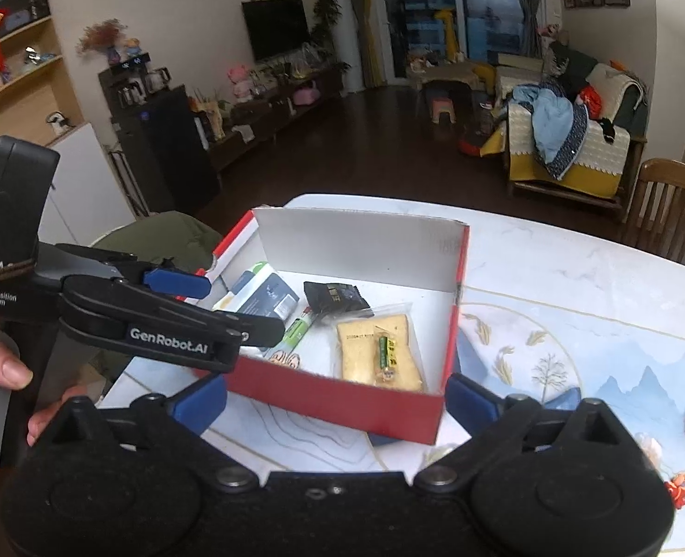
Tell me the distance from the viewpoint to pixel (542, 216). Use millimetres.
Pixel (542, 216) has a depth from the camera of 1669 millimetres.
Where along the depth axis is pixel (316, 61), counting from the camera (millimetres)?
In this image, the depth of pixel (316, 61) is roughly 3540 millimetres.
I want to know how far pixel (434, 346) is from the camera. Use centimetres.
The depth of pixel (434, 346) is 37.7 centimetres.
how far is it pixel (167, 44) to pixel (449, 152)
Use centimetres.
From pixel (167, 44) to pixel (449, 152) it is 235.3 centimetres.
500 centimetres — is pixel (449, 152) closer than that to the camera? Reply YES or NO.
YES
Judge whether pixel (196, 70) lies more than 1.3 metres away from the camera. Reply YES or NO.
YES
